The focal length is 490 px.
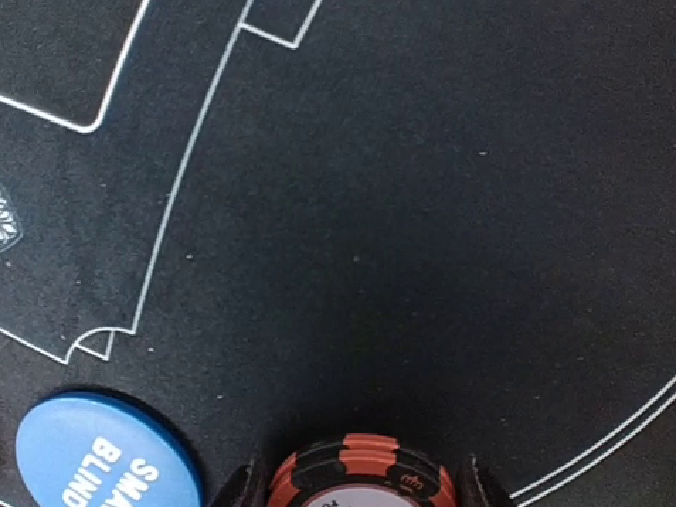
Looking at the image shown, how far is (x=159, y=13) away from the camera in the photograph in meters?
0.082

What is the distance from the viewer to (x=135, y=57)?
84 millimetres

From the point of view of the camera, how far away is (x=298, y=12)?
8.4 cm

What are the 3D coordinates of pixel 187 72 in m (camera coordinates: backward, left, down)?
(-0.085, 0.029, -0.034)

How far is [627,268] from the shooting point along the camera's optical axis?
0.096 m

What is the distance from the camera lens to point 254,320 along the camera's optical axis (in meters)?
0.095

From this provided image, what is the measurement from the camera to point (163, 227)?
91 mm

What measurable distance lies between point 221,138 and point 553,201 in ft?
0.221

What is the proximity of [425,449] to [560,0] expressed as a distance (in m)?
0.103

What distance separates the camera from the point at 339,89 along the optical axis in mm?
87

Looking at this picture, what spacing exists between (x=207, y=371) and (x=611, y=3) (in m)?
0.118

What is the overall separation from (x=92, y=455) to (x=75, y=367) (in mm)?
21

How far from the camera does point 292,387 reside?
3.86 inches

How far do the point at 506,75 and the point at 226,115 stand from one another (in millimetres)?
55

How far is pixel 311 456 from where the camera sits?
8.7cm

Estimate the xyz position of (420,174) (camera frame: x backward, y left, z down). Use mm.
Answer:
(-91, -16, -15)

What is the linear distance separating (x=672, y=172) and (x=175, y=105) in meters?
0.109

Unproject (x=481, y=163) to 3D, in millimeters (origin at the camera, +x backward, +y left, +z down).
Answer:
(-91, -28, -18)
